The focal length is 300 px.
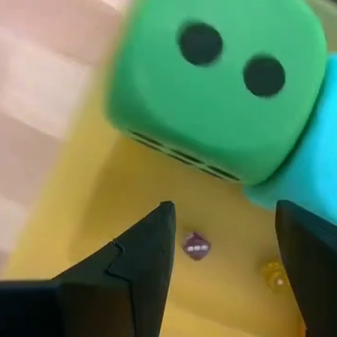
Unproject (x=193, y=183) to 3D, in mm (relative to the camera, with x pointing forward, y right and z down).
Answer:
(192, 16, 10)

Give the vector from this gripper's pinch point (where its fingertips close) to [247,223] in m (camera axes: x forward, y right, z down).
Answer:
(0.086, 0.028, 0.017)

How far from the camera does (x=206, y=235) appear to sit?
0.19m

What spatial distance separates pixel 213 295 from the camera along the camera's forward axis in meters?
0.19

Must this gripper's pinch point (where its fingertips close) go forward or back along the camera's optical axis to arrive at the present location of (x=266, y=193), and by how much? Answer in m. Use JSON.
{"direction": "forward", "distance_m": 0.030}

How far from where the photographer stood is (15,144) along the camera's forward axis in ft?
0.62

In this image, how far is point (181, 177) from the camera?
0.630 ft

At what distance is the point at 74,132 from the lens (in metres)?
0.19

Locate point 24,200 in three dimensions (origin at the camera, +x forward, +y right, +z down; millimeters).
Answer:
(188, -83, 19)

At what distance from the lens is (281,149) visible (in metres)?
0.12

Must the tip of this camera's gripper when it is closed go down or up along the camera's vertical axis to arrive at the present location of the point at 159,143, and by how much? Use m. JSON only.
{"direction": "up", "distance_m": 0.028}

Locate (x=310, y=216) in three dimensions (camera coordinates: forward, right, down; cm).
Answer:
(8.7, 4.2, 1.4)

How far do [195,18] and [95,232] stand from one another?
0.438ft

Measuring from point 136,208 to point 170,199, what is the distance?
22 mm

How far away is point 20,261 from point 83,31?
14.1 centimetres

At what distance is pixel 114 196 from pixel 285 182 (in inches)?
4.16

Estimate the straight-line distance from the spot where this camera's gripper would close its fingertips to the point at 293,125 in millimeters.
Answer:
43

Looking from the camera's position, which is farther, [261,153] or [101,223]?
[101,223]

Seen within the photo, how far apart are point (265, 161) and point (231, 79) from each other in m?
0.03

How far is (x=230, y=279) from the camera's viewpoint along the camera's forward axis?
0.19 meters

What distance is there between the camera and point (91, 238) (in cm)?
19.0

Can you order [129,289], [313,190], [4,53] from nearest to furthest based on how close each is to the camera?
1. [129,289]
2. [313,190]
3. [4,53]

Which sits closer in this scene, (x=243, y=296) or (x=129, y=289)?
(x=129, y=289)

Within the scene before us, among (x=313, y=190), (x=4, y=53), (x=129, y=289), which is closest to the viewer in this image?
(x=129, y=289)

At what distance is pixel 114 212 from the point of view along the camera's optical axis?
190 mm

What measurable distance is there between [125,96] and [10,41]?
116 millimetres

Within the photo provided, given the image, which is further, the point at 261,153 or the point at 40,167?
the point at 40,167
